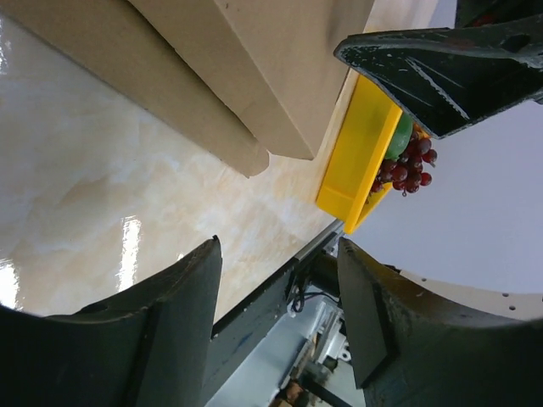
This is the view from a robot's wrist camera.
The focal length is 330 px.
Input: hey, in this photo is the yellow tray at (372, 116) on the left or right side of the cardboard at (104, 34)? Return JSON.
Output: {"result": "right"}
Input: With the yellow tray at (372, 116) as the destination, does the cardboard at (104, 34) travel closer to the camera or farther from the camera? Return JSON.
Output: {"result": "farther"}
